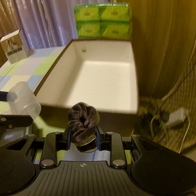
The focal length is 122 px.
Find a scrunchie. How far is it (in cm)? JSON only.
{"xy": [82, 117], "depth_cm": 13.7}
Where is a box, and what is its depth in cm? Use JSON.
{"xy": [99, 77], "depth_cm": 46.4}
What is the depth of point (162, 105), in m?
0.698
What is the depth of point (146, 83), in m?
0.790
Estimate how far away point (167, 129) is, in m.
0.574
